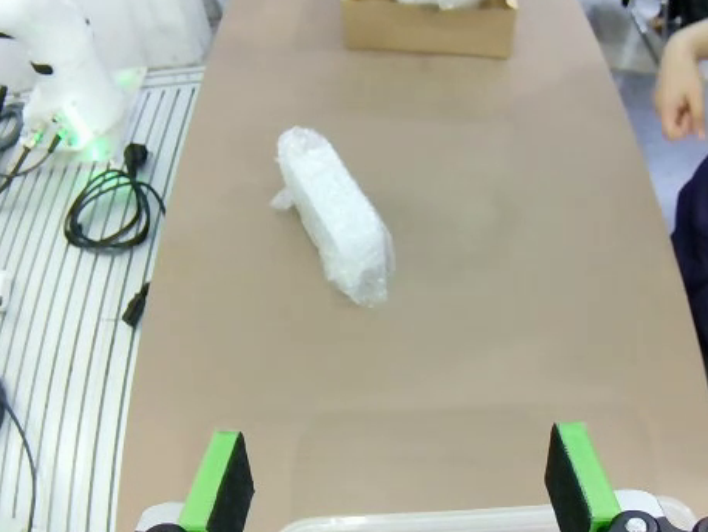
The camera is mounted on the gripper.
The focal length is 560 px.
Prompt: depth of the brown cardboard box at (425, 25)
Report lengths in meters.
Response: 0.735m

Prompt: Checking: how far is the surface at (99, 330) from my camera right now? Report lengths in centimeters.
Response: 73.3cm

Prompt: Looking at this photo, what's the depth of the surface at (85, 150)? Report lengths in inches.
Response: 35.3in

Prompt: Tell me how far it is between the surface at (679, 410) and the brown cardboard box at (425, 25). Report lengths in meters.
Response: 0.587m

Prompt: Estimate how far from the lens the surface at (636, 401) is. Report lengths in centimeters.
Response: 49.9cm

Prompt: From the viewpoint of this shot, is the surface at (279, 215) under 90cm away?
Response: Yes

